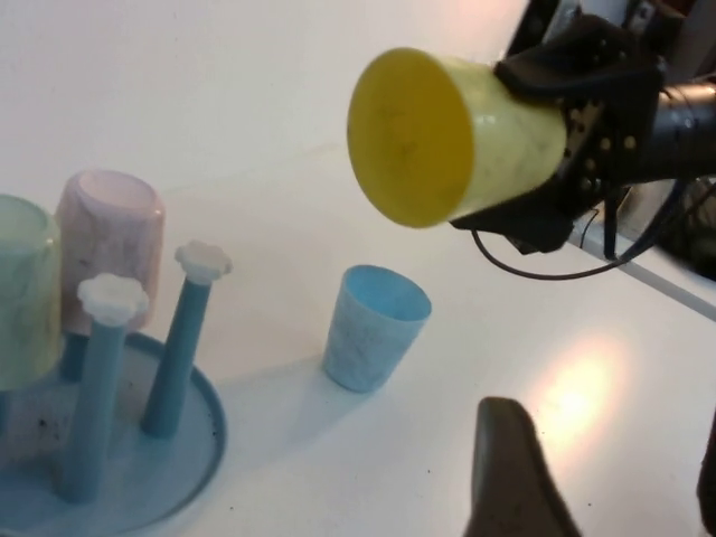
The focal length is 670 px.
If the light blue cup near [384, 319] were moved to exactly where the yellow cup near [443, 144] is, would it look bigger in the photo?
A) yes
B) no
A

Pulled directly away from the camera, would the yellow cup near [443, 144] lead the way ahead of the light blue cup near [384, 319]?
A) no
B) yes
A

